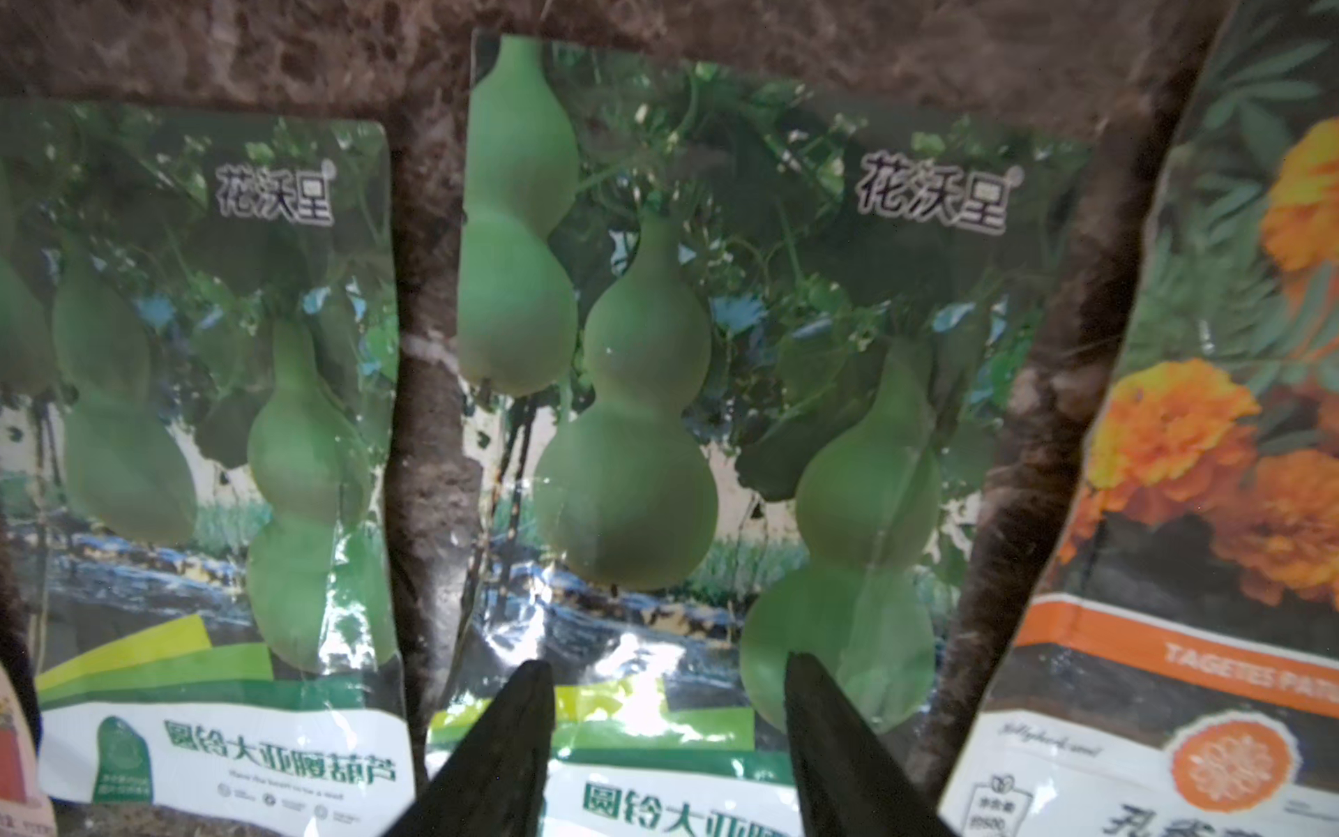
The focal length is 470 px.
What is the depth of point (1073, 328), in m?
0.090
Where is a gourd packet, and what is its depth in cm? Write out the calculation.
Position in the image: (760, 263)
Edges: (466, 426), (979, 496)
Size in pixels = sqrt((979 - 466)**2 + (496 - 426)**2) = 518 px
Physical size ~ 10.9 cm
Depth = focal length * physical size / size in pixels = 470 * 10.9 / 518 = 9.9 cm
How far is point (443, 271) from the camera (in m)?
0.102
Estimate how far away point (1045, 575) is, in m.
0.097
